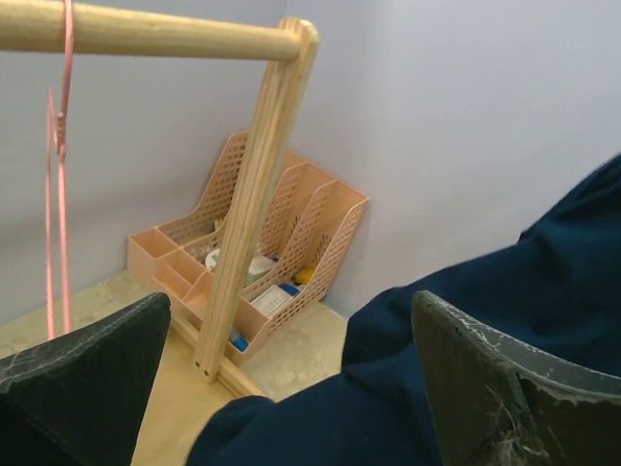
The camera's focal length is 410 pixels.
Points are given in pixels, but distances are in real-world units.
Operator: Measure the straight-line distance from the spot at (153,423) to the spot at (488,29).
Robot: 80.4 centimetres
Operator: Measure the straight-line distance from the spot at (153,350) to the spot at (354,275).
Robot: 82.1 centimetres
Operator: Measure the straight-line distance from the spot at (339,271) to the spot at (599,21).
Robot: 64.9 centimetres
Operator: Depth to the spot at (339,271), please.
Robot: 95.9 centimetres
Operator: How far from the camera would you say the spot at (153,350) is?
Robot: 13.2 centimetres
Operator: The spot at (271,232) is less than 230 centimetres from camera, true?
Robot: Yes
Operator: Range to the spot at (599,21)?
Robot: 56.2 centimetres
